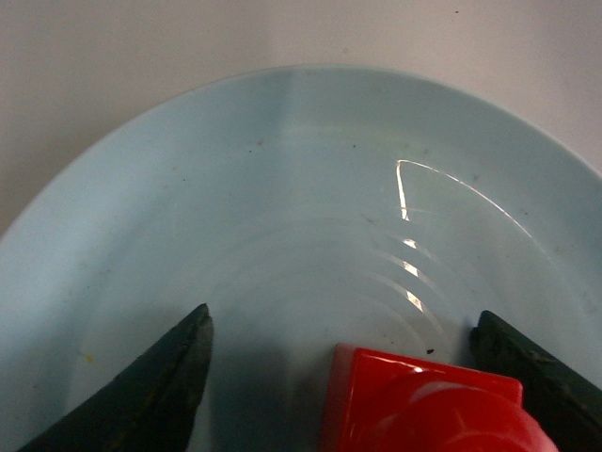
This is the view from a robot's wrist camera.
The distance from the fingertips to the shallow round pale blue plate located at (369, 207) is 3.6 cm.
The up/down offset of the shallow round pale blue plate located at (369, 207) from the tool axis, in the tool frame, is 2.0 cm up.
